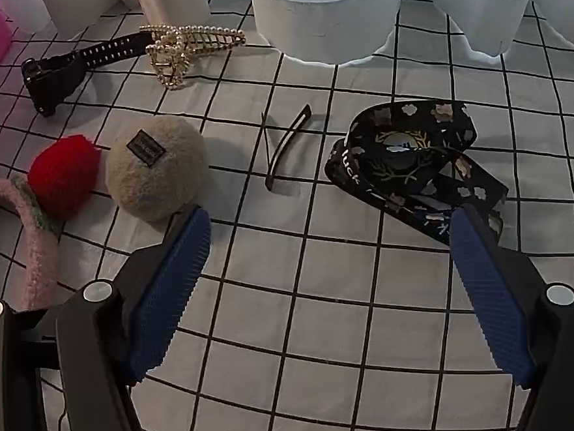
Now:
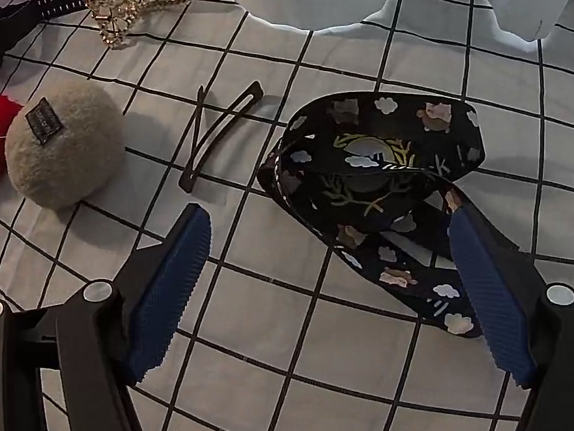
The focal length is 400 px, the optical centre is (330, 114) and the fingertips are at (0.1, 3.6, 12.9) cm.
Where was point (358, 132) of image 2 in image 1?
[391, 130]
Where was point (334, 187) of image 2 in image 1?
[381, 168]
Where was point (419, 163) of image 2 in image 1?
[435, 145]
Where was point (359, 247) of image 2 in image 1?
[404, 206]
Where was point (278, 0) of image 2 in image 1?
[313, 45]
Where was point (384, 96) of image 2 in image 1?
[407, 103]
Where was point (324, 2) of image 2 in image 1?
[347, 44]
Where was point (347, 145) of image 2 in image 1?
[385, 140]
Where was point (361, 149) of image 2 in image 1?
[394, 141]
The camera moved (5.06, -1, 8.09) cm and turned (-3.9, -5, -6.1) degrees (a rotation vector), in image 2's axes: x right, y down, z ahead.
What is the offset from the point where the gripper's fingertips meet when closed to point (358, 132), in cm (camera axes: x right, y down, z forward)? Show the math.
Same point in image 1: (391, 130)
Lens distortion: small
Without the rotation = (391, 130) rotated by (3.9, 5, 6.1) degrees = (427, 111)
Shift in x = 427 − 358 = 69 px
Pixels from centre = 427 − 330 = 97 px
Depth = (focal length × move right − pixels from centre × move ahead) ÷ shift = (400 × 5.06 − 97 × 8.09) ÷ 69 = (2024 − 784.73) ÷ 69 = 1239.27 ÷ 69 = 18.0 cm
Right of the camera = (x − centre x) × depth ÷ focal length = (358 − 330) × 18.0 ÷ 400 = 1.3 cm
Down from the camera = (y − centre y) × depth ÷ focal length = (132 − 114) × 18.0 ÷ 400 = 0.8 cm
Offset = (right, down, depth) − fingertips = (1.3, 0.8, 18.0) − (0.1, 3.6, 12.9) = (1.2, -2.8, 5.1) cm
Between the fingers? no
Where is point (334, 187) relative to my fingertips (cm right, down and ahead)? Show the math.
Same point in image 1: (381, 168)
Lens distortion: small
Without the rotation = (381, 168) rotated by (3.9, 5, 6.1) degrees = (412, 148)
Shift in x = 412 − 334 = 78 px
Pixels from centre = 412 − 330 = 82 px
Depth = (focal length × move right − pixels from centre × move ahead) ÷ shift = (400 × 5.06 − 82 × 8.09) ÷ 78 = (2024 − 663.38) ÷ 78 = 1360.62 ÷ 78 = 17.4 cm
Right of the camera = (x − centre x) × depth ÷ focal length = (334 − 330) × 17.4 ÷ 400 = 0.2 cm
Down from the camera = (y − centre y) × depth ÷ focal length = (187 − 114) × 17.4 ÷ 400 = 3.2 cm
Offset = (right, down, depth) − fingertips = (0.2, 3.2, 17.4) − (0.1, 3.6, 12.9) = (0.1, -0.4, 4.5) cm
Between the fingers? no
